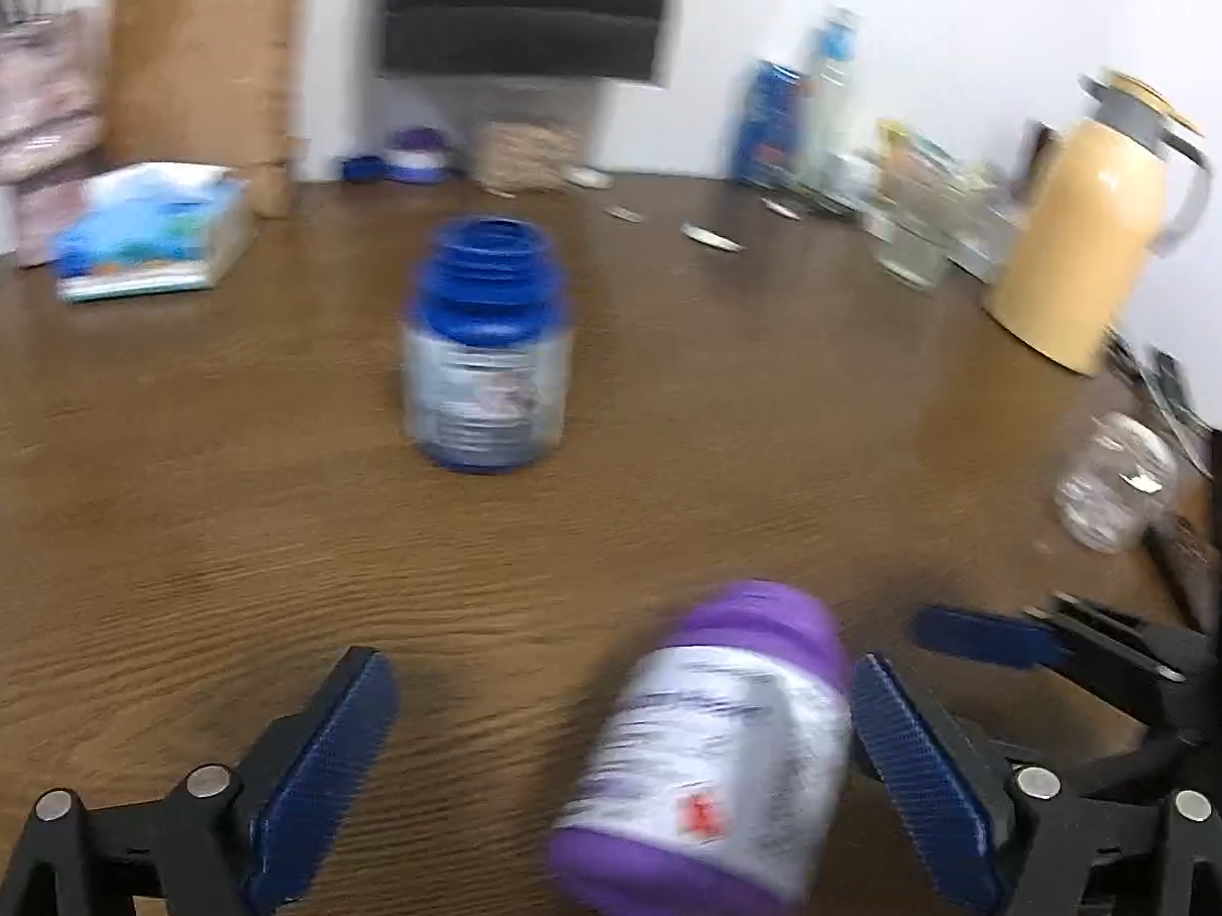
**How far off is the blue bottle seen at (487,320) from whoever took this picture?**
8.7 inches.

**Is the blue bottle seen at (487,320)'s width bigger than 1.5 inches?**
Yep.

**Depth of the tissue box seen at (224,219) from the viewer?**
14.0 inches.

